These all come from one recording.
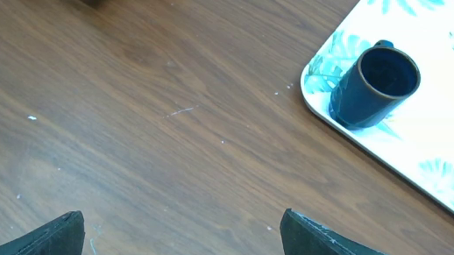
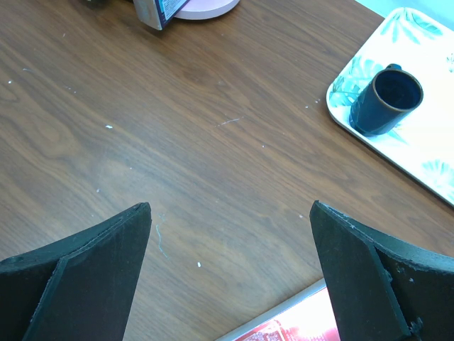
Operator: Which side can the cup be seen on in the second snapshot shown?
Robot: right
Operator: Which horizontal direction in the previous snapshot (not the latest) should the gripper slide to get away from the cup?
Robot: left
